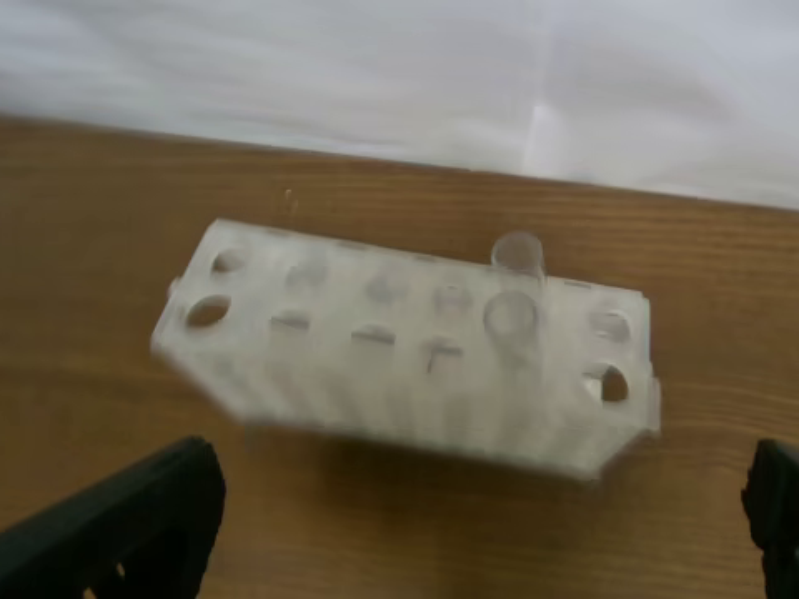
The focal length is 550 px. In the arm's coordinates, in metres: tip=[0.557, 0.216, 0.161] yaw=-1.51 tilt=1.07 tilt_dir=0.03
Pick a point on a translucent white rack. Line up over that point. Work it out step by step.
Translucent white rack: at (403, 356)
Where the gripper would land: (462, 579)
Gap right in the picture ≈ -0.027 m
Gap up in the picture ≈ 0.064 m
Picture right, in the arm's axes = (cos(yaw), sin(yaw)) = (cos(-1.51), sin(-1.51)) = (0.061, -0.998)
Picture up, in the arm's axes = (-sin(yaw), cos(yaw)) = (0.998, 0.061)
Move = gap right × picture right + gap up × picture up = -0.027 × (0.061, -0.998) + 0.064 × (0.998, 0.061) = (0.062, 0.031) m
Target = tip + move = (0.557, 0.216) + (0.062, 0.031) = (0.619, 0.247) m
Distance to move = √(0.062² + 0.031²) = 0.069 m
Lined up before the move (within 0.02 m)? 0.069 ≥ 0.02, so no
